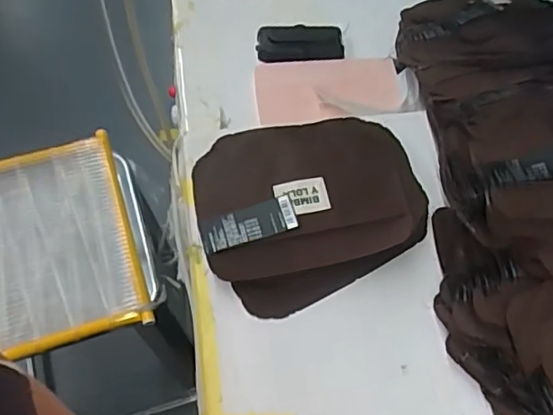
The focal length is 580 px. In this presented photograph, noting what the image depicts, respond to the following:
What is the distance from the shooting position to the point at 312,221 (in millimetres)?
548

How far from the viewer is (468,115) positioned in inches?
22.45

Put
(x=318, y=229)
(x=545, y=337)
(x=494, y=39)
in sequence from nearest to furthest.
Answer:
(x=545, y=337) → (x=318, y=229) → (x=494, y=39)

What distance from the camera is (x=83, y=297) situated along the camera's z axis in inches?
31.44

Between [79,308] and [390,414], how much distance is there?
1.471 feet

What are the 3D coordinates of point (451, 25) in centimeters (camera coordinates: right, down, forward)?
(22.2, -23.1, 72.2)

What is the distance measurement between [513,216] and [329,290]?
183 mm

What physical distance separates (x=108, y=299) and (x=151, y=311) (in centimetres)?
6.1

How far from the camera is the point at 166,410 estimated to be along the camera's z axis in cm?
121.8

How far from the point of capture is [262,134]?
608mm

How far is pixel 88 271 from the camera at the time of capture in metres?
0.83

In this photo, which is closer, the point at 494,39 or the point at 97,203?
the point at 494,39

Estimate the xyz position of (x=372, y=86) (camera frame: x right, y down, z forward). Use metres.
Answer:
(0.119, -0.149, 0.704)

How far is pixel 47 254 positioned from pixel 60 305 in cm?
10.6

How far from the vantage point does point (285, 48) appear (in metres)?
0.74

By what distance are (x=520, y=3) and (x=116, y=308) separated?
2.263 ft

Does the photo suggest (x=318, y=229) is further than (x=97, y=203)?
No

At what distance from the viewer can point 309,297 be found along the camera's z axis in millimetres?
552

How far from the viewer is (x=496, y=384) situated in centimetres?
49.4

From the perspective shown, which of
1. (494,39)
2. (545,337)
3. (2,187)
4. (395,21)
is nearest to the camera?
(545,337)

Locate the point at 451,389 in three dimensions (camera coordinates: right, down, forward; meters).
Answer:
(0.157, 0.164, 0.511)

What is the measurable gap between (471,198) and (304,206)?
0.15m

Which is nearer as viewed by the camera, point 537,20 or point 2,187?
point 537,20
